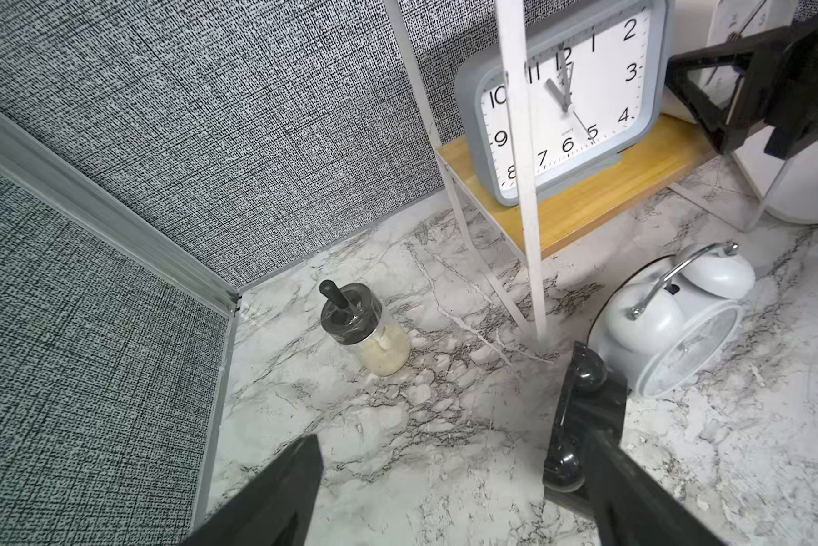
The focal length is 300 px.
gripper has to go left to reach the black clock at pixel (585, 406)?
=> no
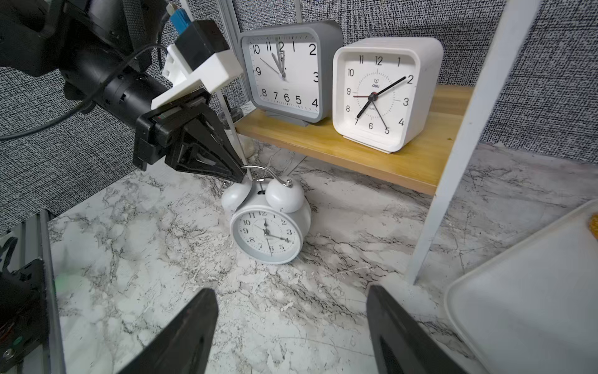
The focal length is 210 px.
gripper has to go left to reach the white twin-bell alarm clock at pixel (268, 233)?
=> yes
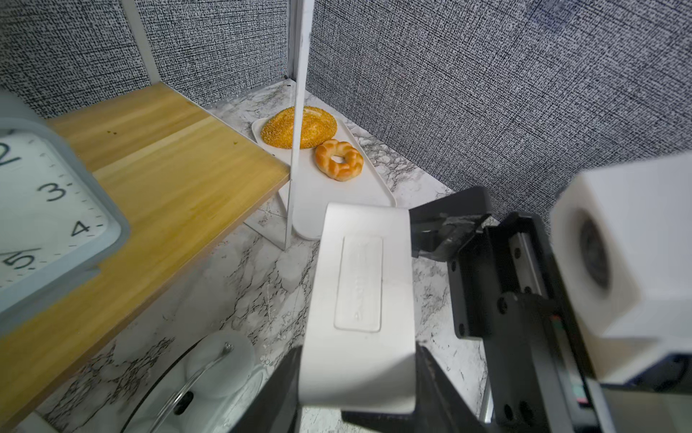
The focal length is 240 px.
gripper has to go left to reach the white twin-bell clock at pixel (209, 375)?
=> yes
